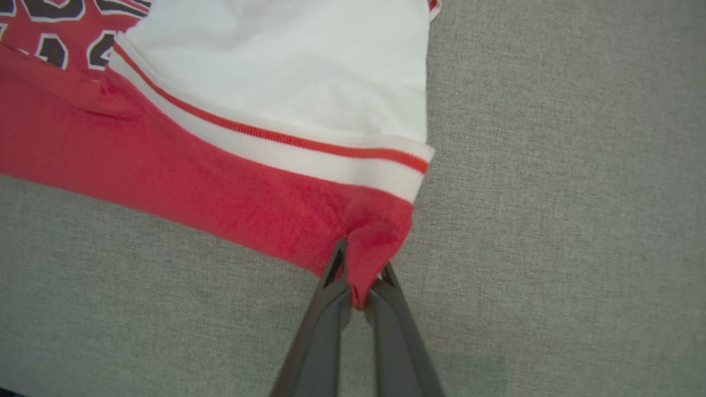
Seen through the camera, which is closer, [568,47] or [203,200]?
[203,200]

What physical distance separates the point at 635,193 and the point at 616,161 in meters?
0.02

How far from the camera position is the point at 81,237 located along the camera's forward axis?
131 mm

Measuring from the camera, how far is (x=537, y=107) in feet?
0.48

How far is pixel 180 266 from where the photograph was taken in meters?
0.13

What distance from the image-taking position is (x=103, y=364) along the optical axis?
125mm

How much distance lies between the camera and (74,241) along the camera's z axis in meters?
0.13

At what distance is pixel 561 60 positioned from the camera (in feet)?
0.49

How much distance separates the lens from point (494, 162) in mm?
140

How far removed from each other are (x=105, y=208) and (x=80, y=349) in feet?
0.23

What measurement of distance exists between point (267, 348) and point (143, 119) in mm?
128

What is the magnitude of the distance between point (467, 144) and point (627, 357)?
139 mm

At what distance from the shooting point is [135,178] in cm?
13.1

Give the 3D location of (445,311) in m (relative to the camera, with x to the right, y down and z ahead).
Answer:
(0.045, 0.045, 0.133)

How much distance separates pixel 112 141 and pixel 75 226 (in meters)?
0.05

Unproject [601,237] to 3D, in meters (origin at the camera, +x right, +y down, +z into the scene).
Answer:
(0.130, 0.009, 0.139)

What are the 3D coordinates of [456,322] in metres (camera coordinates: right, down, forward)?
(0.050, 0.050, 0.133)

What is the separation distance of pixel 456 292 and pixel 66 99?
0.22 metres

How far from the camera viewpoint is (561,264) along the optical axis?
0.14m

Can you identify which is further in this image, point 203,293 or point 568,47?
point 568,47
